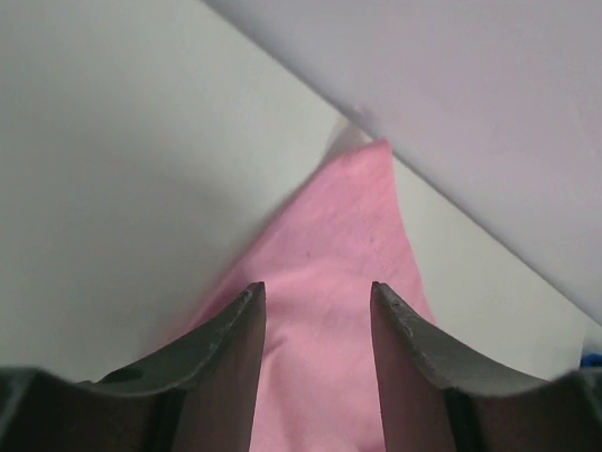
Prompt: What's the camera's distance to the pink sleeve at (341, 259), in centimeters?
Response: 18 cm

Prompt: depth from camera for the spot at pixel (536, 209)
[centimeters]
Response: 23 cm

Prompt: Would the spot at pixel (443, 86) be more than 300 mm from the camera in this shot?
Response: no

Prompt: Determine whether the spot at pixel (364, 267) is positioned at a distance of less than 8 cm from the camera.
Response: no

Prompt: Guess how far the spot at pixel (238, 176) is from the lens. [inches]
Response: 6 in

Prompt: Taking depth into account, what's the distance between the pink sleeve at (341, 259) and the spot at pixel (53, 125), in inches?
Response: 4 in

